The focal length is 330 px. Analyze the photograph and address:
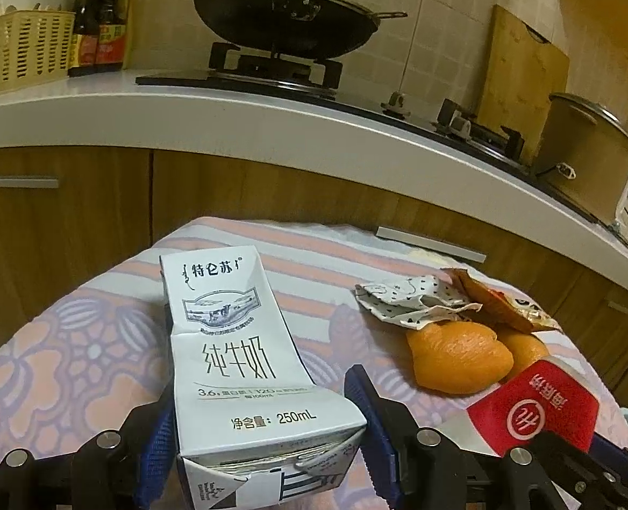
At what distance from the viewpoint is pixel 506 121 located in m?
0.758

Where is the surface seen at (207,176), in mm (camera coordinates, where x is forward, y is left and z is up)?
(292, 98, 76)

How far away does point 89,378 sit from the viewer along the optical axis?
0.417 feet

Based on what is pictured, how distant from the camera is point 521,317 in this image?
0.695 feet

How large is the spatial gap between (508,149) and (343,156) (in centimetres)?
42.8

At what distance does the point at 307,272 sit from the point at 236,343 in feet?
0.385

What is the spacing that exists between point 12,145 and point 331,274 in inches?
13.90

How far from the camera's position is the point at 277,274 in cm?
23.4

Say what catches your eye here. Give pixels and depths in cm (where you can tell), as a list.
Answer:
- peels [459,357]: 18.0 cm
- stove [269,68]: 46.4 cm
- kitchen counter [163,104]: 23.7 cm
- large pot [588,147]
- yellow basket [29,45]
- flowered tablecloth [56,367]: 12.3 cm

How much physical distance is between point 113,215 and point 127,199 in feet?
0.084

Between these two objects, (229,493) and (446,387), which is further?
(446,387)

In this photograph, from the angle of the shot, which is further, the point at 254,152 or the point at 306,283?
the point at 254,152

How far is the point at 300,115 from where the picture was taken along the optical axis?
0.835ft

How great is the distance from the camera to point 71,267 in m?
0.322

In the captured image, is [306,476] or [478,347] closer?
[306,476]

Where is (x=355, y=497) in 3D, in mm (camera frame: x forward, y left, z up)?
(120, -23, -109)

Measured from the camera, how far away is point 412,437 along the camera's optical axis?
0.243ft

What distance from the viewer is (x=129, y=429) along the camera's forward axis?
0.069 meters
